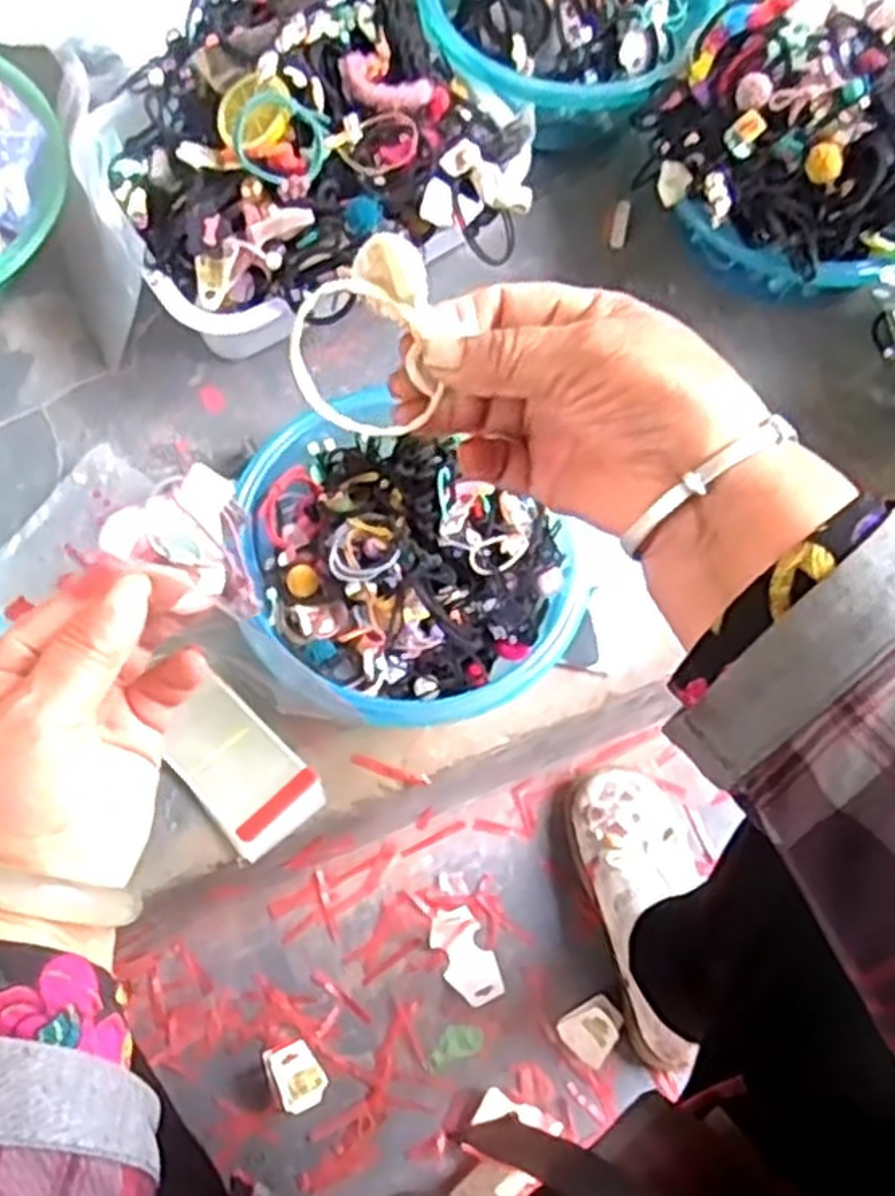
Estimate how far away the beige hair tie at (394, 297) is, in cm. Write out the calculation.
Edges: (375, 233), (373, 439)
Real size ≈ 7.1 cm
Size in the image = sqrt((375 - 373)^2 + (439 - 233)^2) = 206 px
Focal length ≈ 980 px
Distance from the camera = focal length * real size / size in the image = 980 * 7.1 / 206 = 33.8 cm
